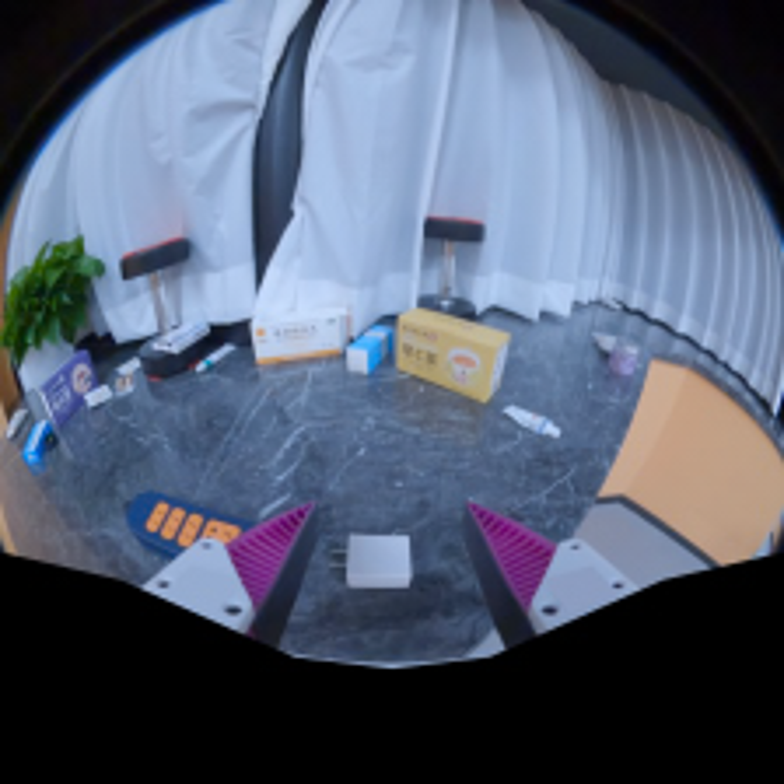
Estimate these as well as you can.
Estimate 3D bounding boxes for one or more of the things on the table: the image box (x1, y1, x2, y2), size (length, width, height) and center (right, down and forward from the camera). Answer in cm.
1. white power adapter: [346, 536, 413, 588], [5.1, 3.9, 3.0], [-1.1, 14.6, 22.6] cm

